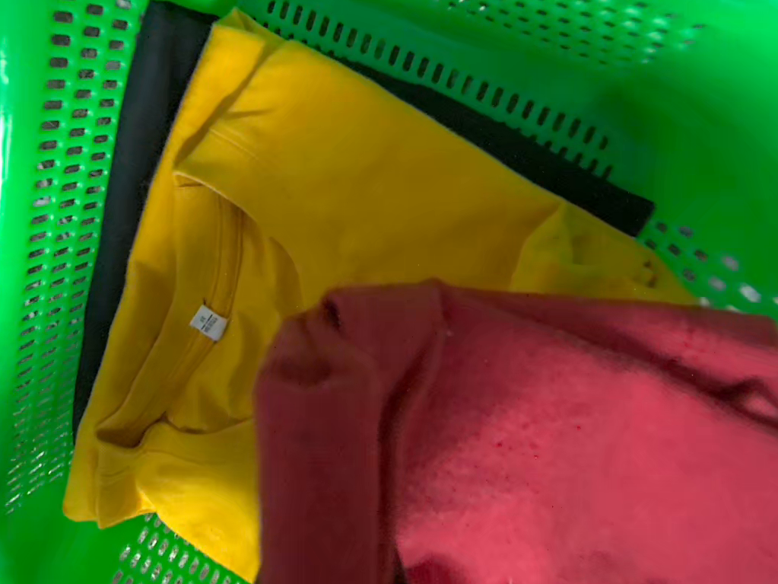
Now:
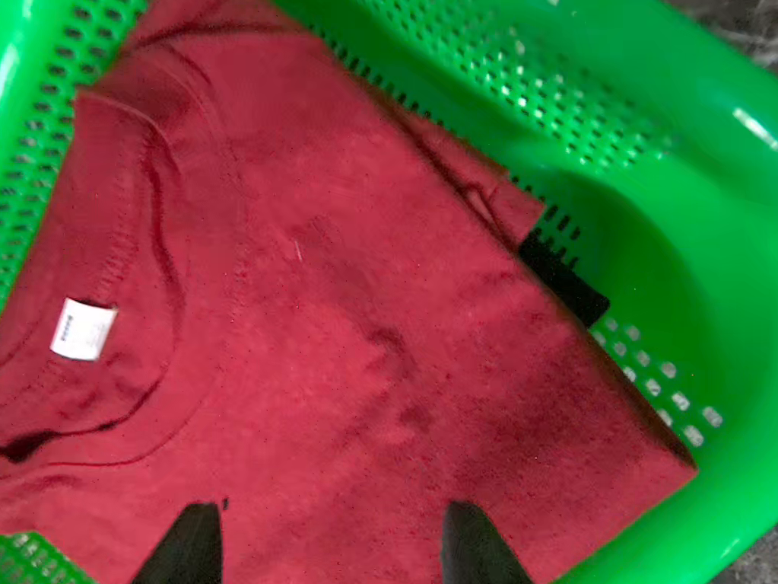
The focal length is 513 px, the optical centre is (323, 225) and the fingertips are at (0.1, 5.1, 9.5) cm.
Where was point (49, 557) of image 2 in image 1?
[163, 568]
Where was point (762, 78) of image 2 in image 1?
out of view
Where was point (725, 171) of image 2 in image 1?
[758, 46]
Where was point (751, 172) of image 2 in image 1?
out of view
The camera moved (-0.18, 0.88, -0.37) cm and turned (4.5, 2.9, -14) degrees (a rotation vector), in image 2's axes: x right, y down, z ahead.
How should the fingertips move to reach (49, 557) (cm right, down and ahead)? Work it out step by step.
Match in image 1: (163, 568)
Lens distortion: small, but non-square pixels can throw off triangulation
Depth by eye ≈ 26.6 cm
Right of the camera ≈ -14.3 cm
Down from the camera ≈ 16.1 cm
Offset = (right, down, depth) - fingertips = (-14.3, 16.1, 26.6) - (0.1, 5.1, 9.5) = (-14.4, 11.0, 17.1) cm
If I closed now, would that point be between the fingertips? no
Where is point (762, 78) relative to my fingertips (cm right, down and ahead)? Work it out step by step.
Match in image 1: out of view, so can't triangulate
Depth by eye ≈ 11.5 cm
Right of the camera ≈ 9.9 cm
Down from the camera ≈ -3.1 cm
Offset = (right, down, depth) - fingertips = (9.9, -3.1, 11.5) - (0.1, 5.1, 9.5) = (9.8, -8.2, 2.0) cm
If I closed now, would that point be between the fingertips? no
